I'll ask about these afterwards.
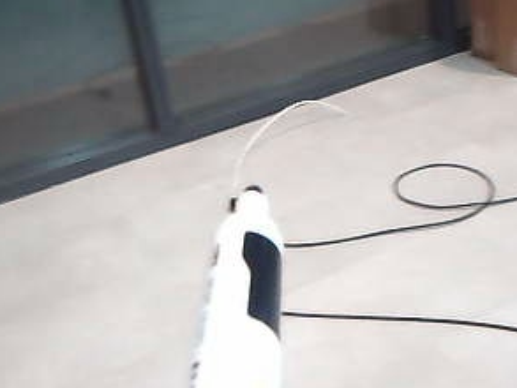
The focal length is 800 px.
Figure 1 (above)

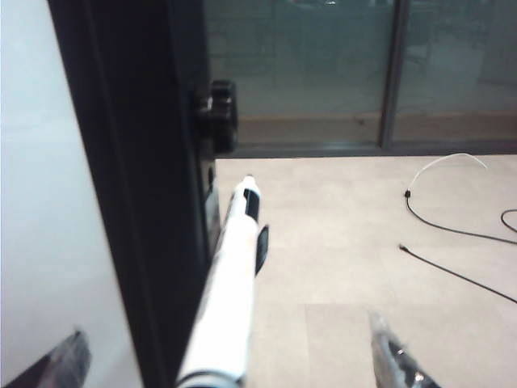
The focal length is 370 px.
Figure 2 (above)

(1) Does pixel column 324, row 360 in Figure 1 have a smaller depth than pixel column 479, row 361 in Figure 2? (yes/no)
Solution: no
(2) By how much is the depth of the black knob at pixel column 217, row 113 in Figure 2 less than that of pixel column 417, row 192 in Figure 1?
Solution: 6.0 feet
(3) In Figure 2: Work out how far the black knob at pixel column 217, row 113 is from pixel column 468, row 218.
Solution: 5.9 feet
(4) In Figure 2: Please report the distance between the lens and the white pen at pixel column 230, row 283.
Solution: 0.4 feet
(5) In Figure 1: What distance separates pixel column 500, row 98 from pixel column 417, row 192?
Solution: 2.1 feet
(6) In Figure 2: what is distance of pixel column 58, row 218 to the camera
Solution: 0.4 feet
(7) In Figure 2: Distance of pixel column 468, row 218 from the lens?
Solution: 5.4 feet
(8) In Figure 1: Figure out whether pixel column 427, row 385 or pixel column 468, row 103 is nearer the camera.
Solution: pixel column 427, row 385
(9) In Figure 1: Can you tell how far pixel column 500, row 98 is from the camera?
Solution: 7.8 feet
